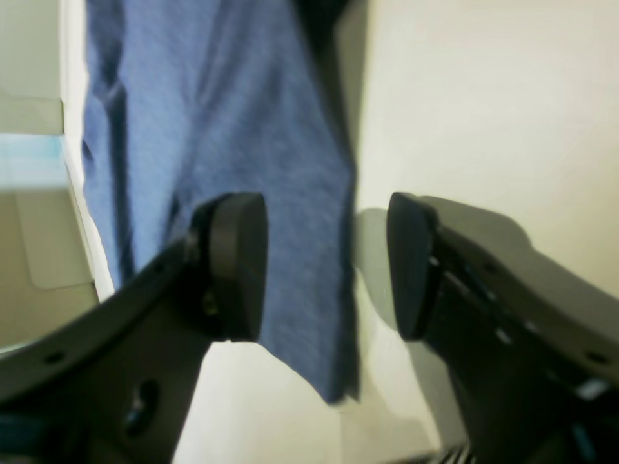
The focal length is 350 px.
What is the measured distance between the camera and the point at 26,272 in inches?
26.93

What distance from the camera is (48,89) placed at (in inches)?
28.71

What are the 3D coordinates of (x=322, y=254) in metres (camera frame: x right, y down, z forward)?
(0.006, 0.010, 0.159)

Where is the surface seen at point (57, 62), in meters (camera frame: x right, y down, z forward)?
(-0.472, -0.322, 0.714)

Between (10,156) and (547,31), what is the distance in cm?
92.4

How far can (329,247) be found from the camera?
15.5 centimetres

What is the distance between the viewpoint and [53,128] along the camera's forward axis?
2.509 feet

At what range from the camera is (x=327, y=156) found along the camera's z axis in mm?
150

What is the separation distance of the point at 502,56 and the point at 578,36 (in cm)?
1.8

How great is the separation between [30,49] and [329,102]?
2.577 feet

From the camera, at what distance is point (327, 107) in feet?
0.488

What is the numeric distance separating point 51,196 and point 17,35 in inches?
11.35

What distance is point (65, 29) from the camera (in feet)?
2.251

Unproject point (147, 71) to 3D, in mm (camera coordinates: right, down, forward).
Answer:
(-133, -134, 308)

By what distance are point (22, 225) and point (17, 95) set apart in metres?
0.242

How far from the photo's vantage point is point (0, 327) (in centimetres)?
63.8

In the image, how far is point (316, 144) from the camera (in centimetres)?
15.4
